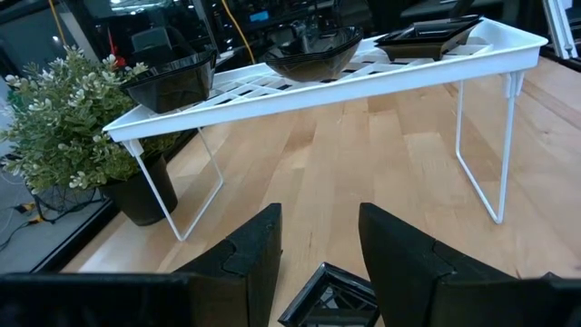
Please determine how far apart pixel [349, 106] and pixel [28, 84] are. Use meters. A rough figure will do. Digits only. 0.48
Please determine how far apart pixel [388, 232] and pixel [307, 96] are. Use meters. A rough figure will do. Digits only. 0.16
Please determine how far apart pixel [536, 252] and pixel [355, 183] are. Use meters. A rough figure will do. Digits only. 0.18
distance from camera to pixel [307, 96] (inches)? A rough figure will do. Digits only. 9
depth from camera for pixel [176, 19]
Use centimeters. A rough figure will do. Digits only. 325
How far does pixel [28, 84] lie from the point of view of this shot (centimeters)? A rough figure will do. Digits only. 29
